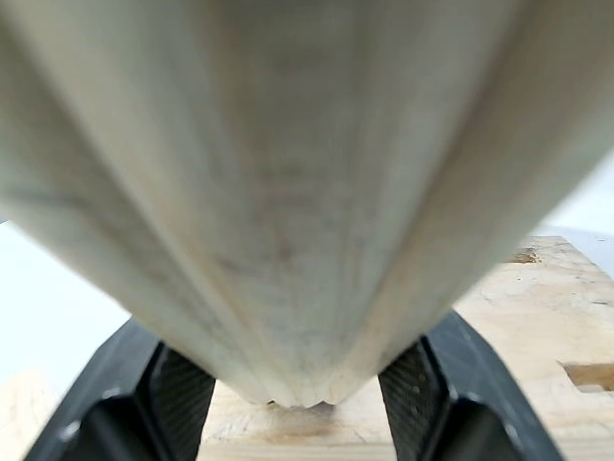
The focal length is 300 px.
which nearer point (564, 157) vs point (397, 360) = Point (564, 157).
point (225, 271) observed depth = 49 mm.
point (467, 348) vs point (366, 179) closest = Point (366, 179).
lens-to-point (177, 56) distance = 31 mm.
